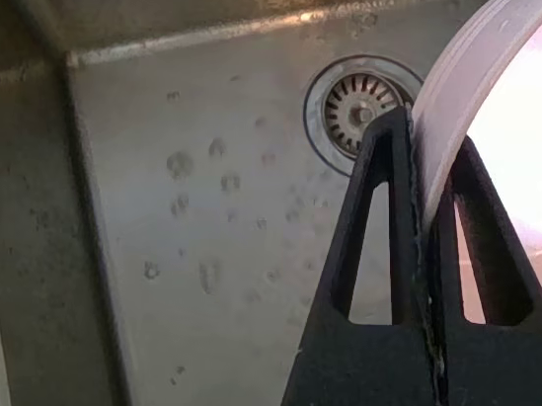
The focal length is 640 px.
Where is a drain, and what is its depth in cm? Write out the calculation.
Pixel: (366, 84)
Endpoints: (313, 146), (389, 59)
Apparent size = √((389 − 313)² + (146 − 59)²) = 116 px
Real size ≈ 10.1 cm
Depth = focal length × real size / apparent size = 640 × 10.1 / 116 = 55.7 cm
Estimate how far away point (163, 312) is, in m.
0.469
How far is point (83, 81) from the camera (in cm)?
49.9
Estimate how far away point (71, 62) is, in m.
0.498
